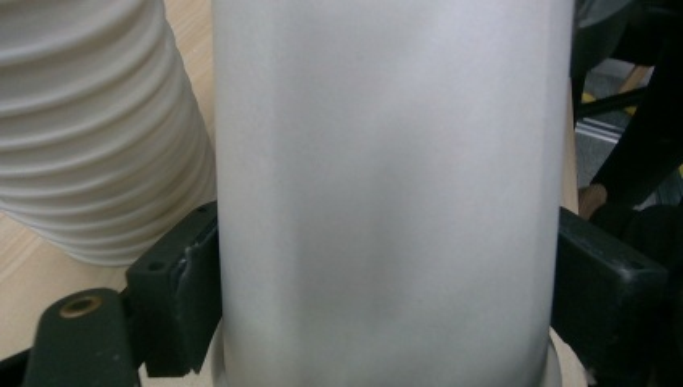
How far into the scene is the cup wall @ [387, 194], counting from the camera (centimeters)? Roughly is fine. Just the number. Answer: 6
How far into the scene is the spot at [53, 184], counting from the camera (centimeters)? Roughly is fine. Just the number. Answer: 11
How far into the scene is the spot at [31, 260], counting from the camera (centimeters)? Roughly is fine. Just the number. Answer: 16
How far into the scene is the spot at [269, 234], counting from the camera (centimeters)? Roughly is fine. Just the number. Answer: 6
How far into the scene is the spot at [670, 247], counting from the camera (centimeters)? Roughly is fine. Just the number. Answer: 24
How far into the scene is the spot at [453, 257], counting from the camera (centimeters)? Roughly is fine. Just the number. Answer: 6
